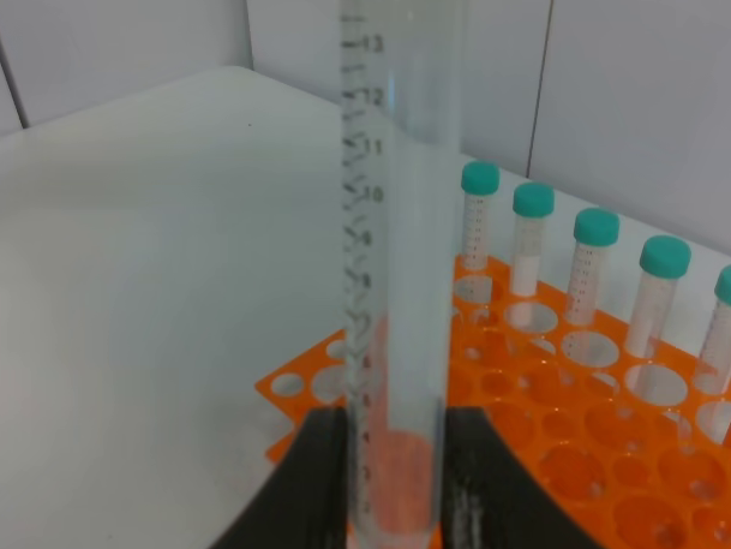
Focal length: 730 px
Depth check: is the spot at pixel <316, 243> in front of the spot at pixel <491, 395> from the camera's point of view? Format: JSON
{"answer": false}
Depth check: is the rack at <561, 453> in front of the spot at pixel <505, 71> from the camera's point of view? Format: JSON
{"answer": true}
Depth check: is the spot at pixel <705, 226> in front of the spot at pixel <609, 488> from the camera's point of view? Format: JSON
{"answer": false}
